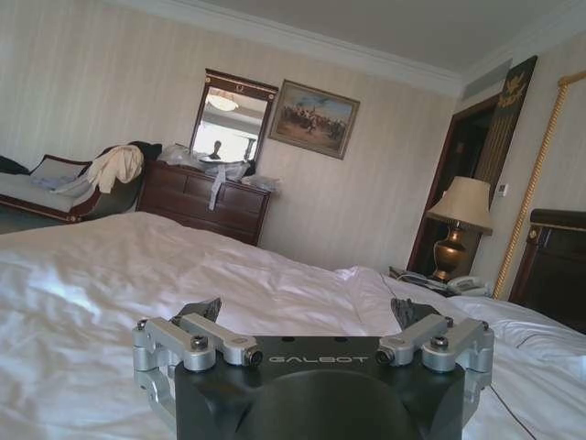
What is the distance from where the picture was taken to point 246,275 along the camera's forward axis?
1.257 m

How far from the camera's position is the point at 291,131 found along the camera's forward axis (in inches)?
145.86

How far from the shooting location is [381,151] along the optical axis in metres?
3.732

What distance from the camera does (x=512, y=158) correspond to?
2449 millimetres

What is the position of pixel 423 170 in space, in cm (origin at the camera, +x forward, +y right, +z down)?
(374.3, 141.4, -54.1)

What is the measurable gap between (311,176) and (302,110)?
0.682 meters

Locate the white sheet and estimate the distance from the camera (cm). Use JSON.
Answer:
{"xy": [109, 276], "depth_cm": 87.7}

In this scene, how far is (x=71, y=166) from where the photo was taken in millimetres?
3643

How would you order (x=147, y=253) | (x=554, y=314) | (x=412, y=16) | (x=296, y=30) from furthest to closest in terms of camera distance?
(x=296, y=30)
(x=412, y=16)
(x=554, y=314)
(x=147, y=253)

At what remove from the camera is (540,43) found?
245.9 centimetres

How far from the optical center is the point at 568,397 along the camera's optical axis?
2.287 ft

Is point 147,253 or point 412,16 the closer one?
point 147,253

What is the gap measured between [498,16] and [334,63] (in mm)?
1525

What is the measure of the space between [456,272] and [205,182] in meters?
2.205

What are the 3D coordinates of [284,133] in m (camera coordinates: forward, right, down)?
(3.705, -0.042, -0.922)

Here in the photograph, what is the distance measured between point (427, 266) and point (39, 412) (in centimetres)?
370.2

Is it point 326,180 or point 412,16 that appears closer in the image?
point 412,16

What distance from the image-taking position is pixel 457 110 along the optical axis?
11.893ft
